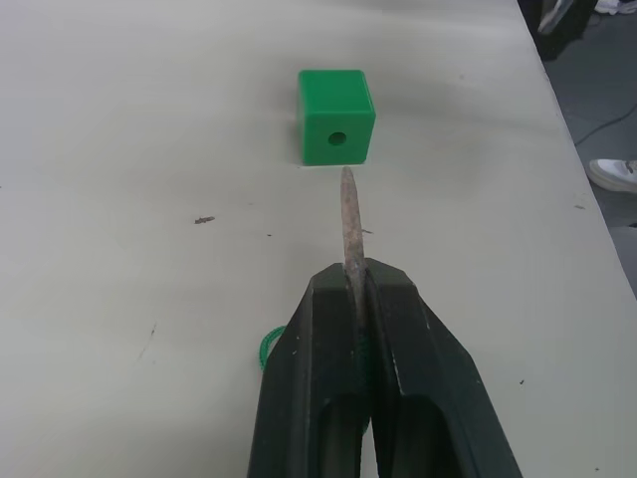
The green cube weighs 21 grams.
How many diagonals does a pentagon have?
Five
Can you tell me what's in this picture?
A dark gripper grips a thin pointed stick over a scuffed white surface, with a green cube ahead, a green ring-shaped item partly hidden behind the gripper, and a shoe on the grey floor at the right.
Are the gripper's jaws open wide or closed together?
Closed together
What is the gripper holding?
A thin, pointed brownish stick
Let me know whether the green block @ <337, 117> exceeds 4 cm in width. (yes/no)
No
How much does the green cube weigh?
21 grams
